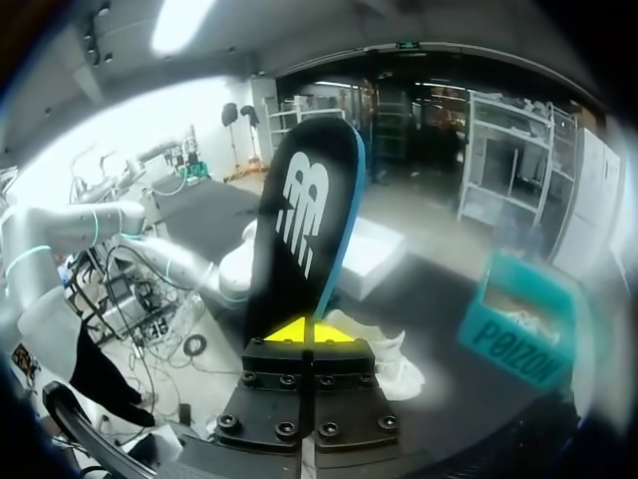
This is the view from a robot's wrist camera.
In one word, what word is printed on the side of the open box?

POIZON

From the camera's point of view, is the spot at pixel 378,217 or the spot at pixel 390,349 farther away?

spot at pixel 378,217

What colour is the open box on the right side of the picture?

The open box on the right is teal.

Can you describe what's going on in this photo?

A gripper is holding up an insole in an indoor workspace seen through a wide, fisheye-like view. There is a pale robot arm and a tangle of cables on the left, with boxes and a dark surface nearby. Metal shelving stands in the background.

